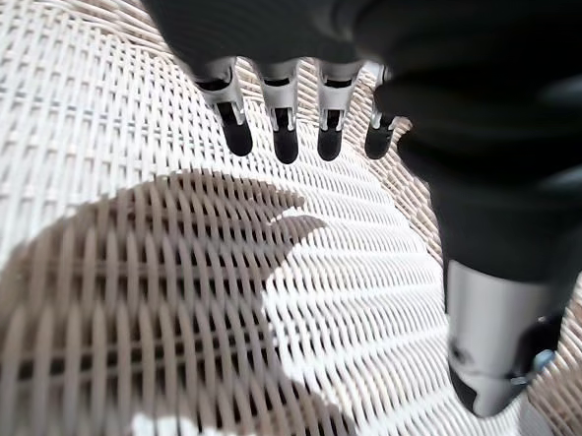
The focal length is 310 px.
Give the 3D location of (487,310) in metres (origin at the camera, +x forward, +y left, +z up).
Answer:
(0.060, -0.039, -0.018)

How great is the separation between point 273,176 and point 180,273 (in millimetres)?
105

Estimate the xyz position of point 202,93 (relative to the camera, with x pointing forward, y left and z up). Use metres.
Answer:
(0.119, 0.033, 0.046)

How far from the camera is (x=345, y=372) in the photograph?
0.133 meters

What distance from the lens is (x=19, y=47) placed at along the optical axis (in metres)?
0.143

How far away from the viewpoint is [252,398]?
0.335ft

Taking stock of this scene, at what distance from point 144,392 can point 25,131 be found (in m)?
0.105

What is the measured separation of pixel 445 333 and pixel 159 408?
0.185 m

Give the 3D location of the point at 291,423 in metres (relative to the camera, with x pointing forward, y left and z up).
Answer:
(0.104, 0.000, -0.073)

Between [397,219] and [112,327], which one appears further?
[397,219]

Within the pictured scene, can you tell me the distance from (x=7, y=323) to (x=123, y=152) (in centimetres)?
8.5

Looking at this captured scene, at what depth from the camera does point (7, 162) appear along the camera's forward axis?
10.6 centimetres

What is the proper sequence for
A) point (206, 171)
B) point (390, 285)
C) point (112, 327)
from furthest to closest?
1. point (390, 285)
2. point (206, 171)
3. point (112, 327)

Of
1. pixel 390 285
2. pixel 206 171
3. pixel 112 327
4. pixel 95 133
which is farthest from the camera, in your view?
pixel 390 285

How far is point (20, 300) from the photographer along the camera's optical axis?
3.26 inches

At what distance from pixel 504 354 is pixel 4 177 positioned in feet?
0.492

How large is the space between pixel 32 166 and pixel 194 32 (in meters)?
0.081

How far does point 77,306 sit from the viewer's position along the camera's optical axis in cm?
9.0

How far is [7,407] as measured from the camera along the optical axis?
0.068 meters

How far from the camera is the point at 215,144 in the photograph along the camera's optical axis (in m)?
0.190

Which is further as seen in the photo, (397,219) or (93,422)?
(397,219)

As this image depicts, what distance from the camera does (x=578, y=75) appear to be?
4.2 cm
